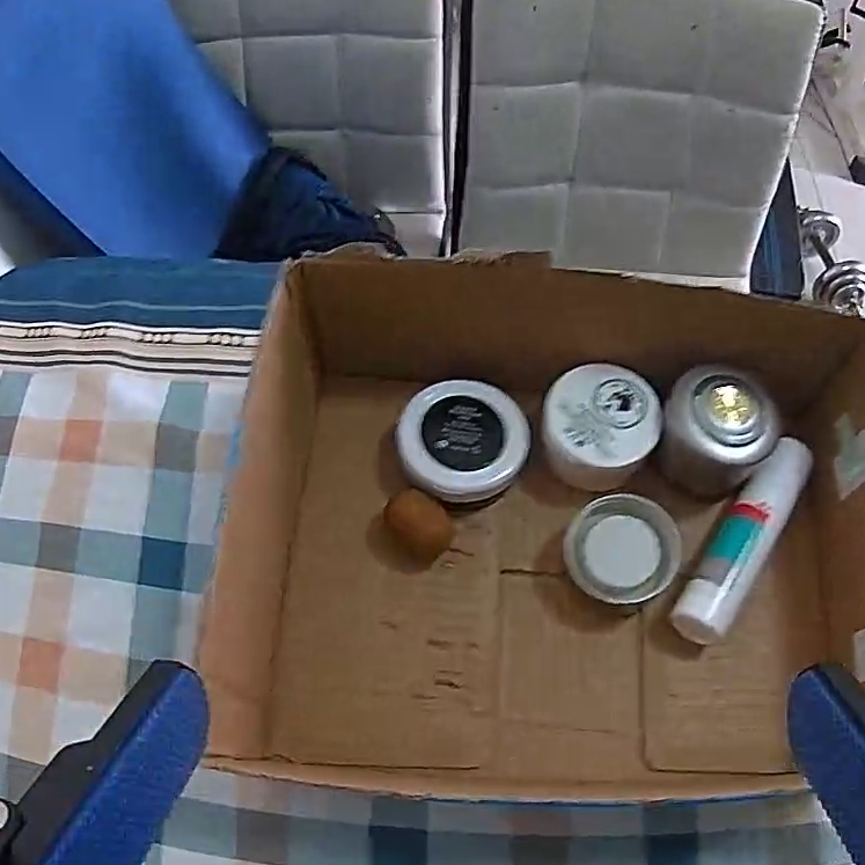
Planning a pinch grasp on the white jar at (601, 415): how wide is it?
2.7 inches
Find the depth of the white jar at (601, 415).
15.8 inches
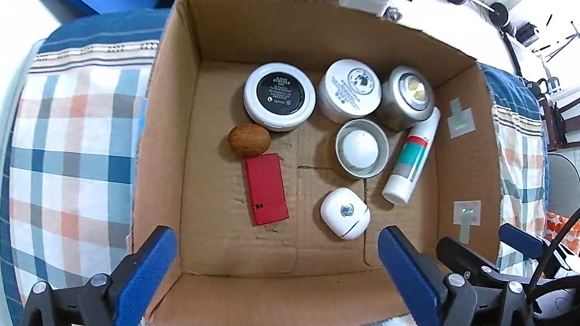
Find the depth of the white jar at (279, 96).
9.5 inches
